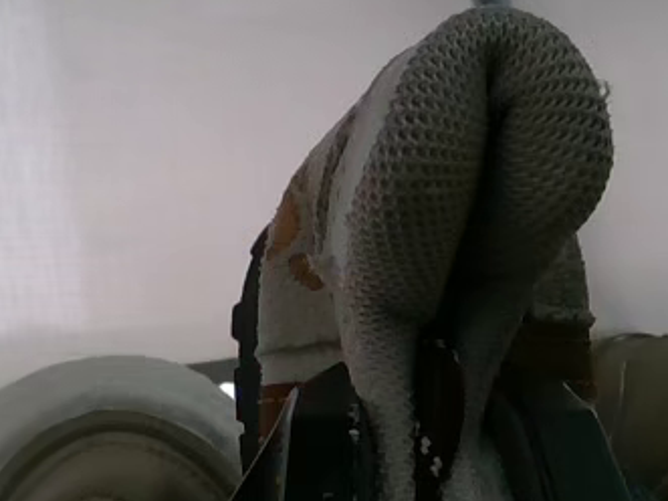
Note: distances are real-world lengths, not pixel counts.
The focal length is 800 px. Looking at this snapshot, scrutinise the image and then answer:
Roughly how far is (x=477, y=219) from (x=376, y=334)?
0.015m

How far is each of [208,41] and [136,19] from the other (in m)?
0.068

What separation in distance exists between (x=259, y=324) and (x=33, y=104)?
665mm

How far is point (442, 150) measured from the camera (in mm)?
71

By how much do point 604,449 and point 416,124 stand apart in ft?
0.111

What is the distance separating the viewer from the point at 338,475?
0.065 metres

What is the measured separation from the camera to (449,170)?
7.1 cm

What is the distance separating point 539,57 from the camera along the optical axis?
0.073 meters

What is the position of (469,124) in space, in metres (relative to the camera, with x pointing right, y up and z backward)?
(0.012, 0.011, -0.072)

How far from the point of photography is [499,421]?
7.7 centimetres

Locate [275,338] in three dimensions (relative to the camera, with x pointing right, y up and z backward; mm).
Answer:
(-8, -12, -104)

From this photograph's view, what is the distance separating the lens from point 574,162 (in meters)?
0.071

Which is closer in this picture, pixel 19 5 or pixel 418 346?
pixel 418 346

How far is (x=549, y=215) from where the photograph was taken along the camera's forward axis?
73 millimetres

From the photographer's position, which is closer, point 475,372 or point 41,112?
point 475,372

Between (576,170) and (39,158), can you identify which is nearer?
(576,170)

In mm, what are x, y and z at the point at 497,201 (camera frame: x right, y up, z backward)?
(15, 4, -74)

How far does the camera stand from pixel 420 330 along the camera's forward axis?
3.02 inches

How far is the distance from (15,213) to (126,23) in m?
0.204

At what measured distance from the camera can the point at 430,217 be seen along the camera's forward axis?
2.84 inches
